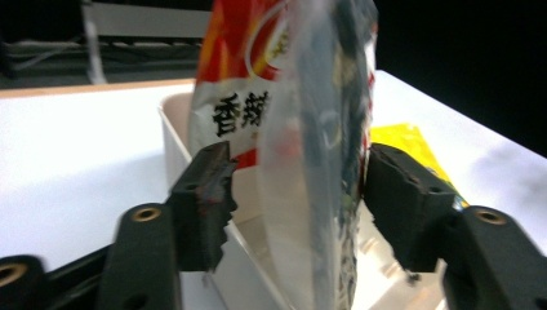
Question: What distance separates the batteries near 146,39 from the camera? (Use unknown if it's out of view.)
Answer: unknown

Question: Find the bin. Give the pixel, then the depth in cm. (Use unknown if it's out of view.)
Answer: 177,138, 15.9 cm

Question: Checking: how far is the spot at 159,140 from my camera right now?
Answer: 29.8 cm

